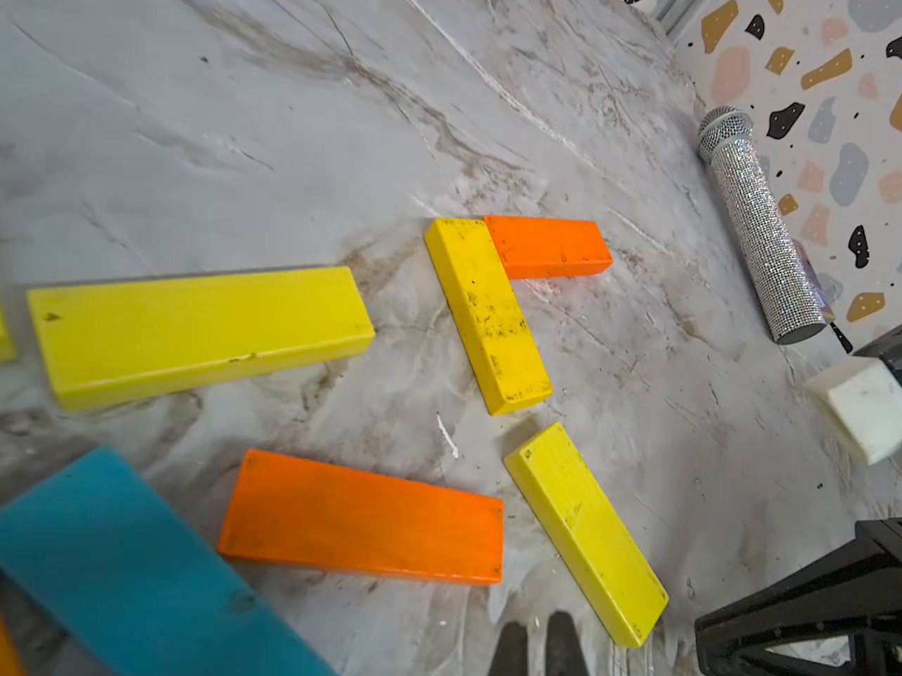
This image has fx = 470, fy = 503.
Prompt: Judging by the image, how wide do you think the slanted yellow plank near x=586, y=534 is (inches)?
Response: Close to 1.2 in.

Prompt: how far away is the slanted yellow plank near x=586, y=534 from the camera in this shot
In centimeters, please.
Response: It's 19.7 cm away.

